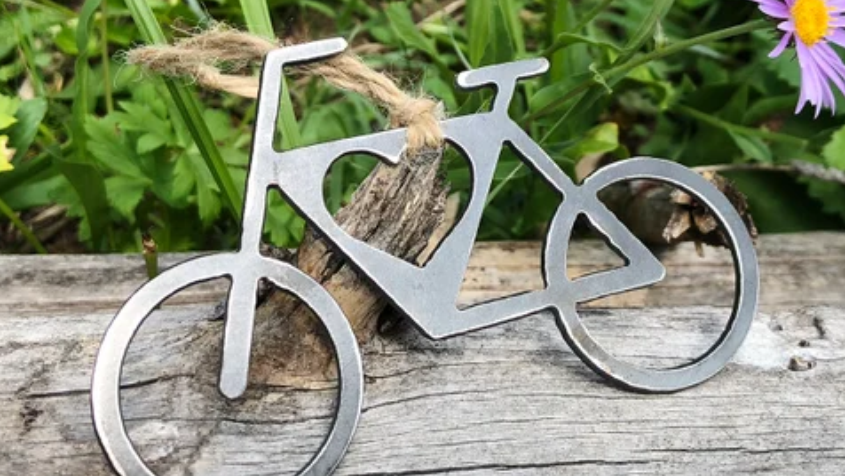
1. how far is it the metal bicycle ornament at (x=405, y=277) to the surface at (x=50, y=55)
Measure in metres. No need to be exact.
0.14
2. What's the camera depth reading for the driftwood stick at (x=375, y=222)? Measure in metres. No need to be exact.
0.26
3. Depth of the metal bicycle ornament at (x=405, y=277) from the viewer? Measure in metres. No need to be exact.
0.25
